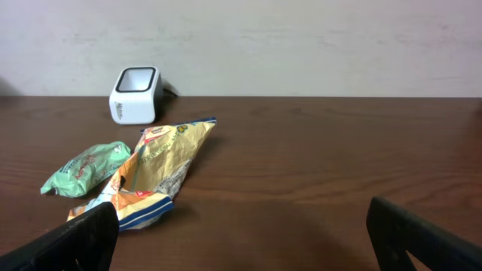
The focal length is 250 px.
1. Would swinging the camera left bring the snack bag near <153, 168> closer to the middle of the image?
yes
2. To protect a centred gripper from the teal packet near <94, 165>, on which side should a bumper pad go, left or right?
left
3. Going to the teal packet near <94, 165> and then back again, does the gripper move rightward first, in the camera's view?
no
